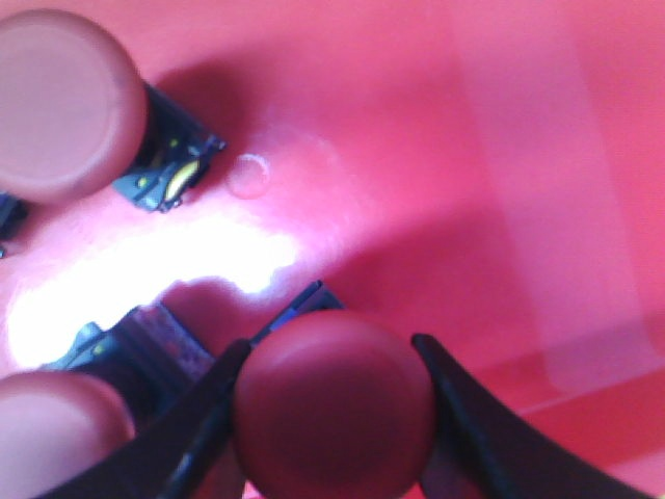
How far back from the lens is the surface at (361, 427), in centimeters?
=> 8.6
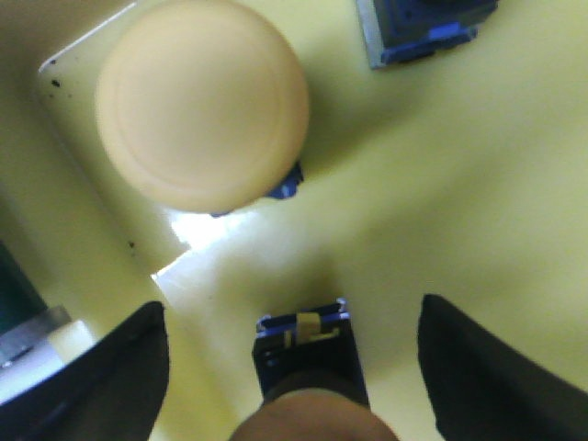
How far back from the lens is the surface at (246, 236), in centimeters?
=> 16.3
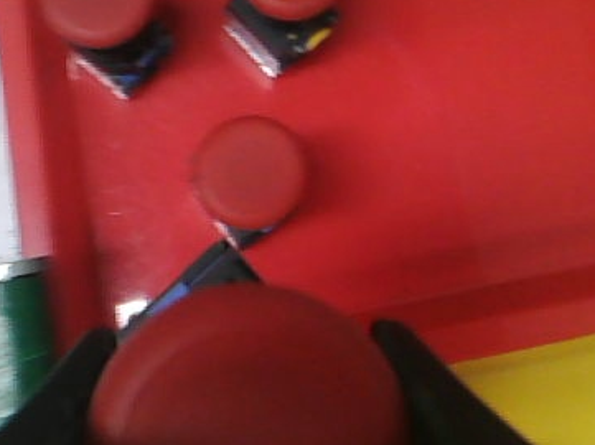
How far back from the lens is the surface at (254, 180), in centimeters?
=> 26.5
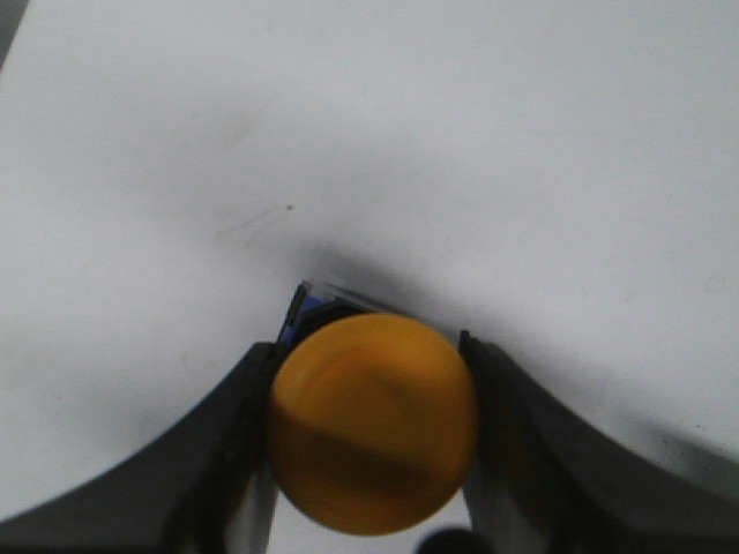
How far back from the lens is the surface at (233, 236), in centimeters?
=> 17.4
